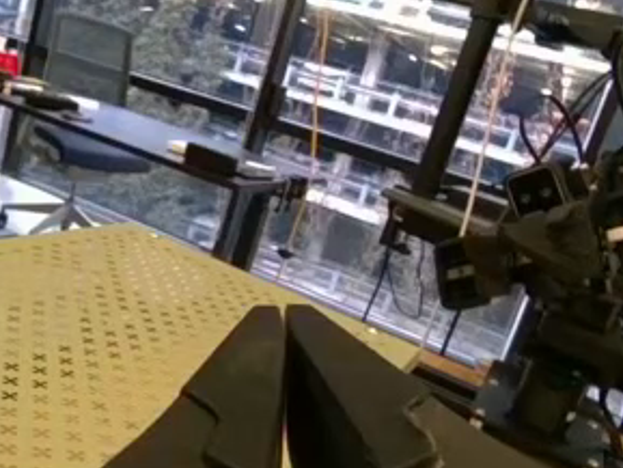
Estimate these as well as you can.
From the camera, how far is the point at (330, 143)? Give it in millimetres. Approximately 3533 millimetres
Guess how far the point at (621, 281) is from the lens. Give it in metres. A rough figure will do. Approximately 0.63 metres
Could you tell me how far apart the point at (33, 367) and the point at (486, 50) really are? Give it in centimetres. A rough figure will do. Approximately 111 centimetres
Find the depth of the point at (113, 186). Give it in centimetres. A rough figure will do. Approximately 349 centimetres
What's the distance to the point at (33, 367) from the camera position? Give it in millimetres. Approximately 273 millimetres
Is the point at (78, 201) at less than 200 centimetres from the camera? No
